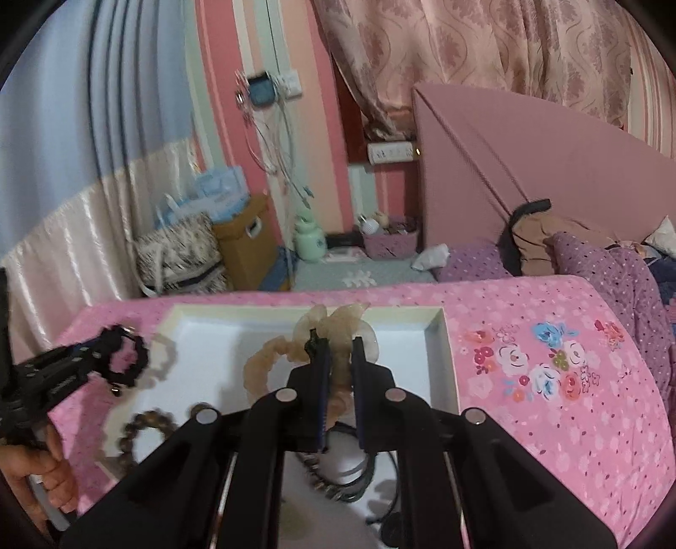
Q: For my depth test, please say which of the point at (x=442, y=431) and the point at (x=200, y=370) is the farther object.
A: The point at (x=200, y=370).
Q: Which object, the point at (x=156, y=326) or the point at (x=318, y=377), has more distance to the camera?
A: The point at (x=156, y=326).
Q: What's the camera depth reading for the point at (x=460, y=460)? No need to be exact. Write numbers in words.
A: Two inches.
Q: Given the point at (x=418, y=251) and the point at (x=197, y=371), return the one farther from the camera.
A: The point at (x=418, y=251).
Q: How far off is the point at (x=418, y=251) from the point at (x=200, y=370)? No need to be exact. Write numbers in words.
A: Thirty inches.
